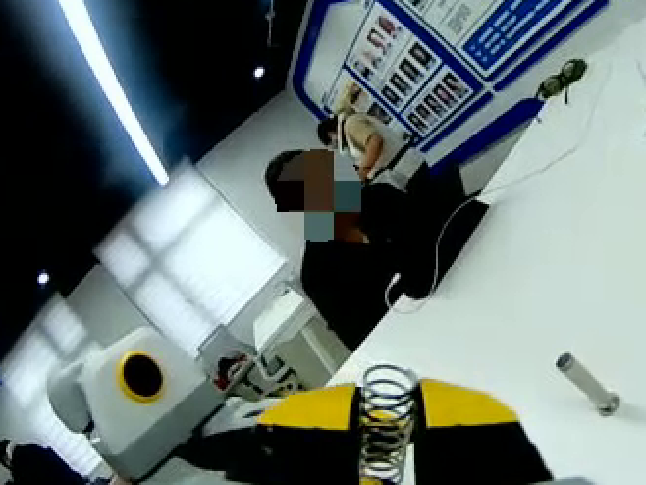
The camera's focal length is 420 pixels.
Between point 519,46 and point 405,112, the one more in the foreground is point 519,46.
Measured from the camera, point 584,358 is 0.26 meters away.
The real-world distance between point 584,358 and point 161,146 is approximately 4.86 meters.
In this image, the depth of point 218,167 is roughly 4.91 meters.
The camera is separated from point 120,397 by 0.18 meters.
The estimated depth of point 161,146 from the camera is 4.48 meters.
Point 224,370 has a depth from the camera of 4.34 meters.
